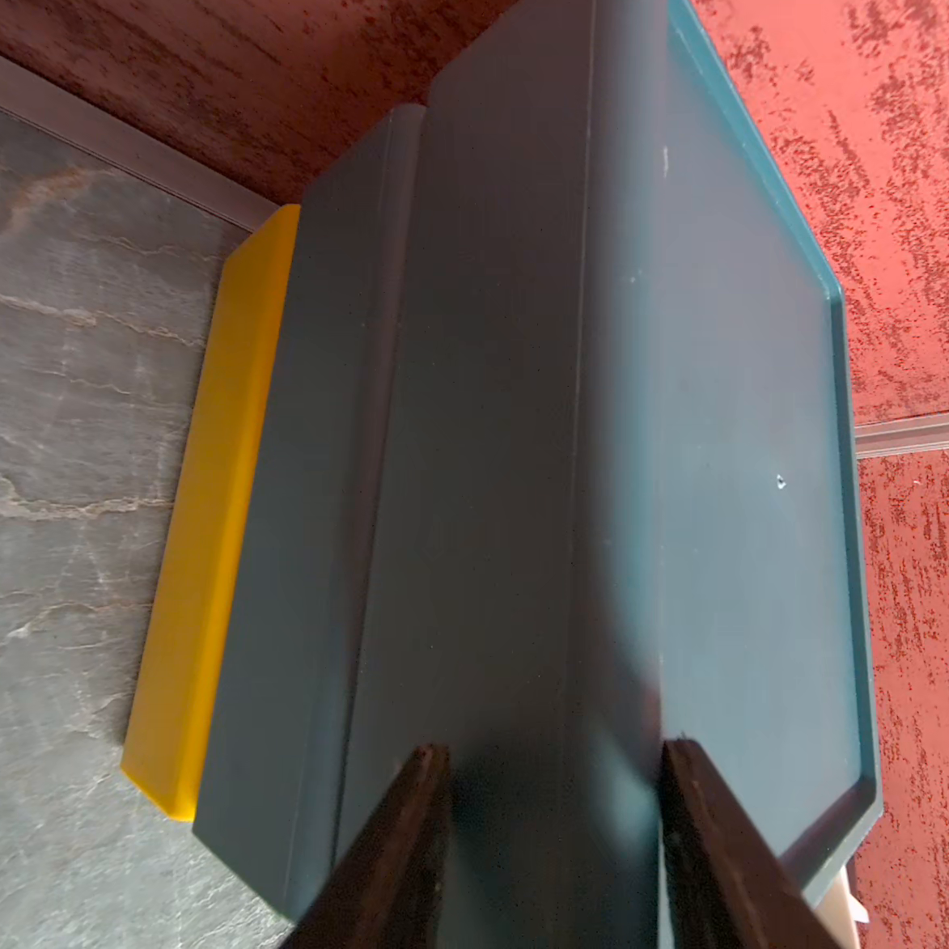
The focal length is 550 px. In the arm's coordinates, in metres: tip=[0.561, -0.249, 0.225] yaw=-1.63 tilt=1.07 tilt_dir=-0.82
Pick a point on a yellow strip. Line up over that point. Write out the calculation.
Yellow strip: at (160, 761)
Spot straight below the gripper: (556, 768)
Offset right in the image ≈ -0.013 m
Offset up in the image ≈ -0.022 m
Image right, in the arm's axes = (cos(yaw), sin(yaw)) = (cos(-1.63), sin(-1.63)) = (-0.059, -0.998)
Image up, in the arm's axes = (-sin(yaw), cos(yaw)) = (0.998, -0.059)
Move = offset right × image right + offset up × image up = -0.013 × (-0.059, -0.998) + (-0.022) × (0.998, -0.059) = (-0.021, 0.014) m
Goal = tip + move = (0.561, -0.249) + (-0.021, 0.014) = (0.540, -0.235) m
Distance to move = √((-0.021)² + 0.014²) = 0.025 m
Already lined up (within 0.02 m)? 0.025 ≥ 0.02, so no
